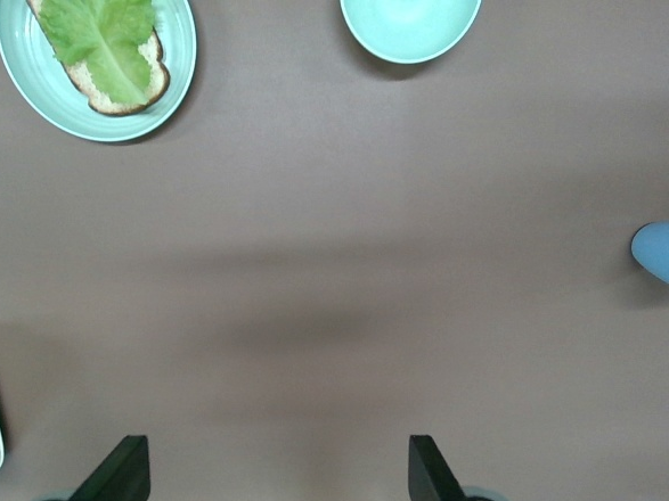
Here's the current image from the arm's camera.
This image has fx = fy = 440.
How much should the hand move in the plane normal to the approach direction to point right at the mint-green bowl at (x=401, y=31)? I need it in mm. right by 108 and up by 294
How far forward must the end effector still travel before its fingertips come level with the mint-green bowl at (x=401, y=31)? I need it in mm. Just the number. 321
